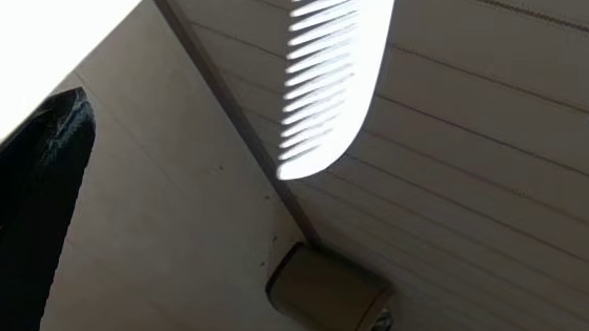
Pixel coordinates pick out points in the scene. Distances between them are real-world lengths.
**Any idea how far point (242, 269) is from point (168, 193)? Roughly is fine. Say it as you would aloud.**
thirty-five centimetres

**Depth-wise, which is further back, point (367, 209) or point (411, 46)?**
point (367, 209)

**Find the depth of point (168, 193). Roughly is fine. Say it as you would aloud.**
one hundred twenty-six centimetres

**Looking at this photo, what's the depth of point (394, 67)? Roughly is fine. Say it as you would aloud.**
seventy-six centimetres

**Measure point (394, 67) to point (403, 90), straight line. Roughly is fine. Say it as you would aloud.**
four centimetres

